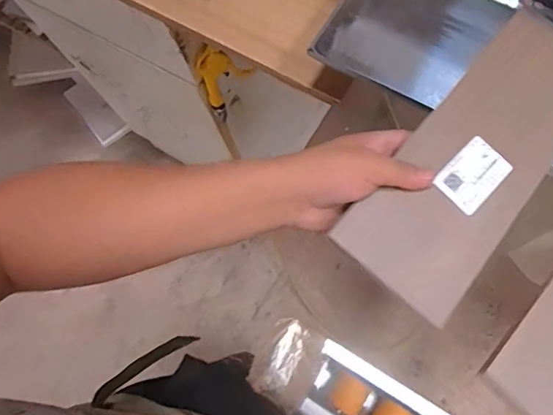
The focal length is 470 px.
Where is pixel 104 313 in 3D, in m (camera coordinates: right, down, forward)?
(-0.437, 0.268, 1.341)

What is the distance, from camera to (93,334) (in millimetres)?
1310

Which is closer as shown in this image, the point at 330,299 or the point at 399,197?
the point at 399,197

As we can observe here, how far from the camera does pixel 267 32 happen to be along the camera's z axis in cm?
54.7

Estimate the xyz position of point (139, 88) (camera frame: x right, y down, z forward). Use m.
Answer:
(-0.276, -0.252, 1.006)

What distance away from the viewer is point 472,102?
37.8 cm

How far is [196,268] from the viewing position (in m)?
1.38

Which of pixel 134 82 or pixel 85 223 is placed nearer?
pixel 85 223

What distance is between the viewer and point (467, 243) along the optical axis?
349 mm

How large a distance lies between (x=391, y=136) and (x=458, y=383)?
1.03 metres

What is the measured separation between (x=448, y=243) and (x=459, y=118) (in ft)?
0.35

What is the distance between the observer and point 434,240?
0.35m

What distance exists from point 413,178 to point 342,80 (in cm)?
20.2

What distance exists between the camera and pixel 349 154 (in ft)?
1.14

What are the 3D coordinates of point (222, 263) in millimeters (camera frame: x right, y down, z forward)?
(-138, 149, 1364)

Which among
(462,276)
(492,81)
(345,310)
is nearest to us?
(462,276)

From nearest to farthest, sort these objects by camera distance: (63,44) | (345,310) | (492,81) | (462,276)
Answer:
(462,276) → (492,81) → (63,44) → (345,310)

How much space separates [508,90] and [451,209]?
12.5 centimetres

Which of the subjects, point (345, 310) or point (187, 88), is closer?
point (187, 88)

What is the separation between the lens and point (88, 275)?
36.8cm

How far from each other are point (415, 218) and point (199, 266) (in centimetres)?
107.7

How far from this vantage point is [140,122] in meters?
1.09

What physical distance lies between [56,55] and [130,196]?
1241 mm
